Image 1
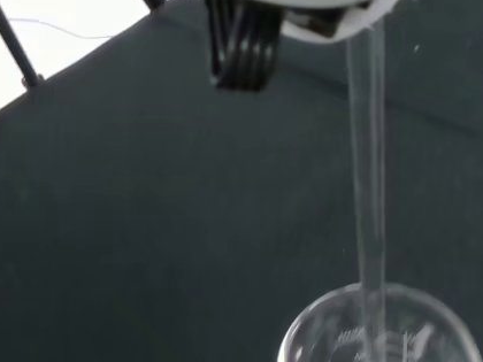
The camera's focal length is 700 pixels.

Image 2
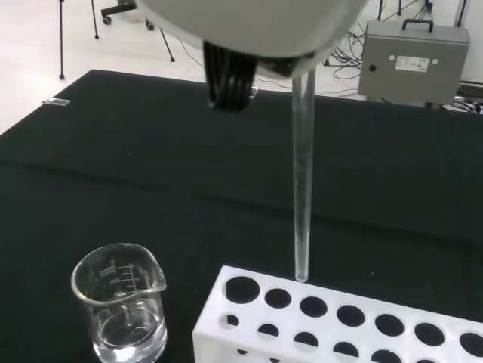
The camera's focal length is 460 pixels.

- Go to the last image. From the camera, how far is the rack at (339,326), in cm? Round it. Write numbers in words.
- Thirty-six centimetres
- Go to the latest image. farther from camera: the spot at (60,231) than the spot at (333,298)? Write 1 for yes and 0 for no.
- 1
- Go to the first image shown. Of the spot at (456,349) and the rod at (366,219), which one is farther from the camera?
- The rod at (366,219)
